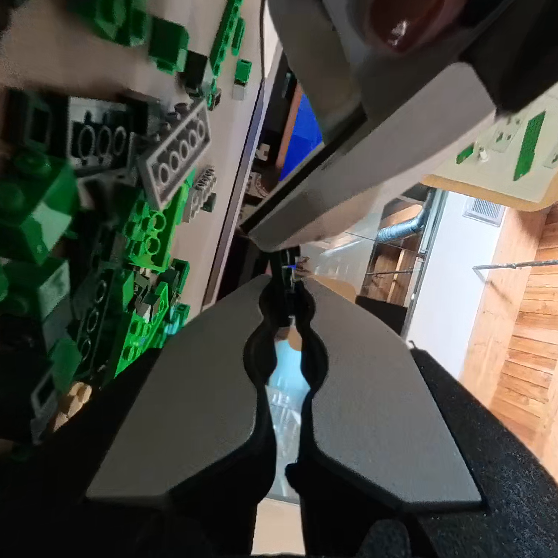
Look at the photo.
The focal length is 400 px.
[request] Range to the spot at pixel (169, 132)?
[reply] Roughly 12.8 centimetres from the viewpoint.
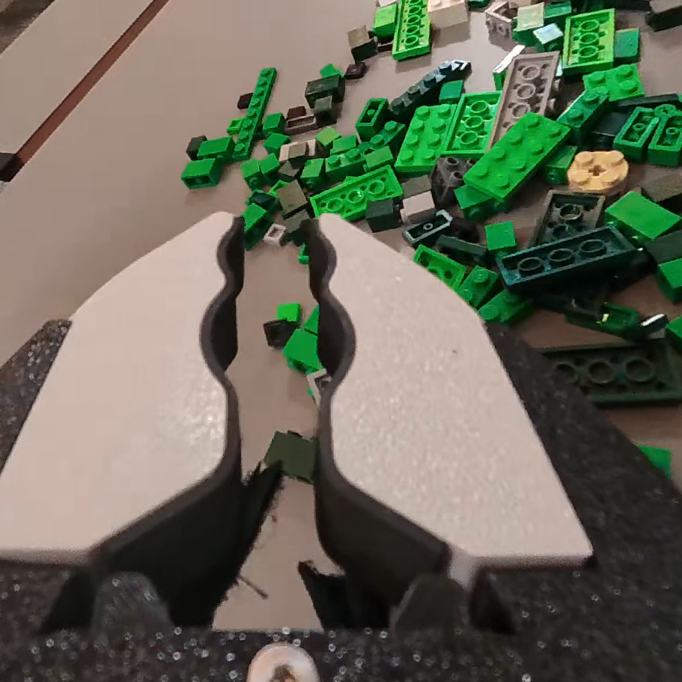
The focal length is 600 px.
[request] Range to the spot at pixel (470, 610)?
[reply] Roughly 7.0 centimetres from the viewpoint.
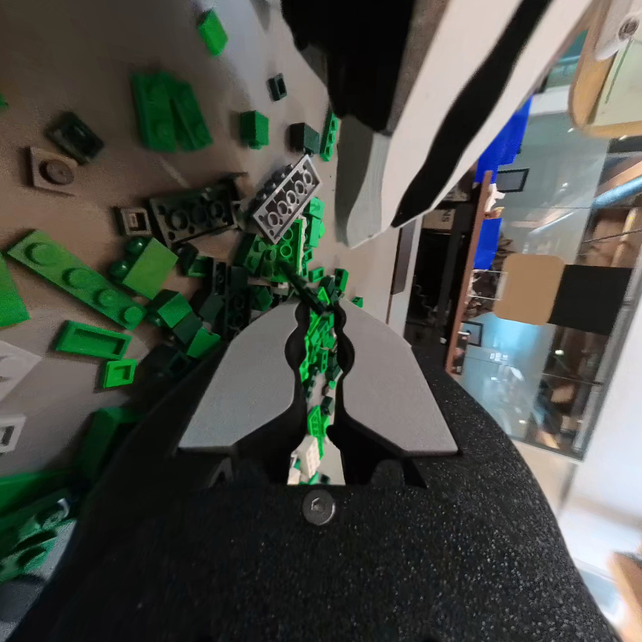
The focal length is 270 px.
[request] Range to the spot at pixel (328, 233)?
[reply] Roughly 19.1 centimetres from the viewpoint.
